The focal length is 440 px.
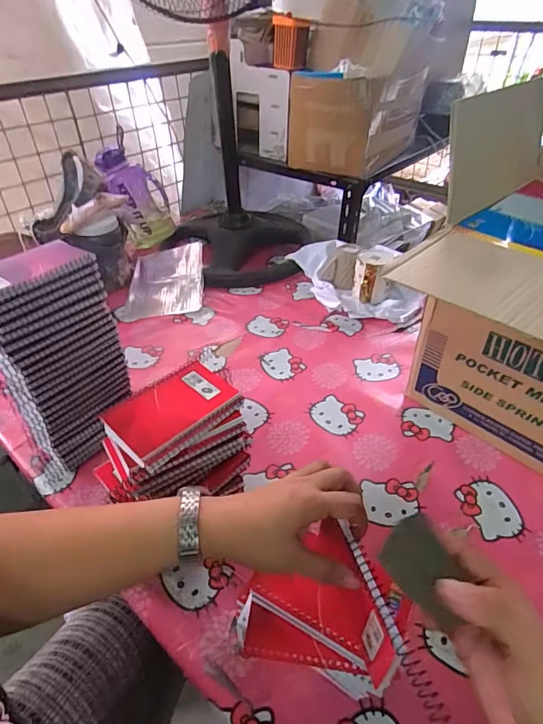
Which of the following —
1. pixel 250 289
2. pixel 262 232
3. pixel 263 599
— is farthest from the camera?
pixel 262 232

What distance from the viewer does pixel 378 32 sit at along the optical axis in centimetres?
100.2

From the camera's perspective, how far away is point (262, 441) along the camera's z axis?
2.203 feet

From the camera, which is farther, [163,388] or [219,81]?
[219,81]

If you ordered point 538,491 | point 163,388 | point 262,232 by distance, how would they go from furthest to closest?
point 262,232
point 538,491
point 163,388

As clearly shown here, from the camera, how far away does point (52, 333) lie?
0.521 metres

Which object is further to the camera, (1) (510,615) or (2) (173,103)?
(2) (173,103)

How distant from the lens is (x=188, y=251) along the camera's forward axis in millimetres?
1111

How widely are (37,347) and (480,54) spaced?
68.89 inches

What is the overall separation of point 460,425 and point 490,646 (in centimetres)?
42.3

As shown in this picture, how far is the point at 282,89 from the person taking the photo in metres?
1.133

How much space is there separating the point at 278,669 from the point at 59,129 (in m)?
1.127

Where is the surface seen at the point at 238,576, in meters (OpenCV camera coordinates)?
(-0.038, 0.248, 0.506)

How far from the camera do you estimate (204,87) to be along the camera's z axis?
1207 millimetres

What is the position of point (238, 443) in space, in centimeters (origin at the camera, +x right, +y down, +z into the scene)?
(-3.6, 9.0, 48.5)

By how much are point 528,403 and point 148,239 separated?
3.320 ft

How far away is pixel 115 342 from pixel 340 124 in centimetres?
78.6

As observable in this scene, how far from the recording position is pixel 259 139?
126.1cm

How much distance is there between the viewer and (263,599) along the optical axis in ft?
1.324

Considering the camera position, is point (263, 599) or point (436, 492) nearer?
point (263, 599)

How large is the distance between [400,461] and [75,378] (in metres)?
0.463

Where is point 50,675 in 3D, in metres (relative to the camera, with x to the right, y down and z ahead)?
(-0.232, 0.328, 0.458)

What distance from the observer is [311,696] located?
419 millimetres
